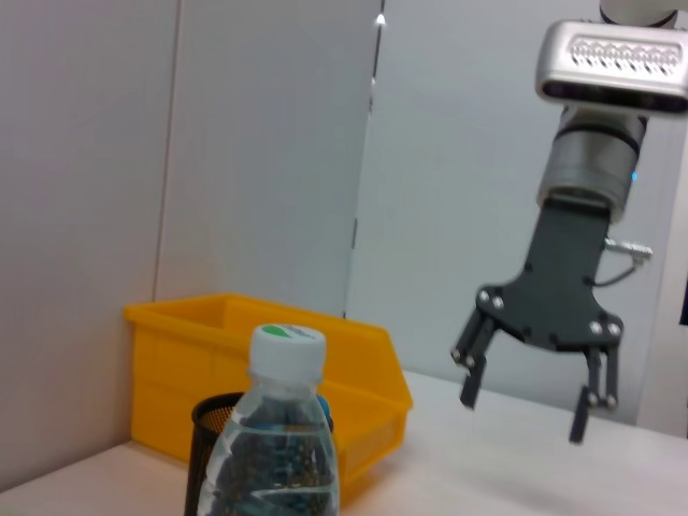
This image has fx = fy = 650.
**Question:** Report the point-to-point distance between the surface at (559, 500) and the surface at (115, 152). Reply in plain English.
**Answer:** About 468 millimeters, straight-line.

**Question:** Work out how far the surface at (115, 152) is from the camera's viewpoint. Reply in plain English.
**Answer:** It's about 519 millimeters away.

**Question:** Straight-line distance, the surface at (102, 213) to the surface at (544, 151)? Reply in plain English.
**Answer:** Roughly 566 millimeters in a straight line.

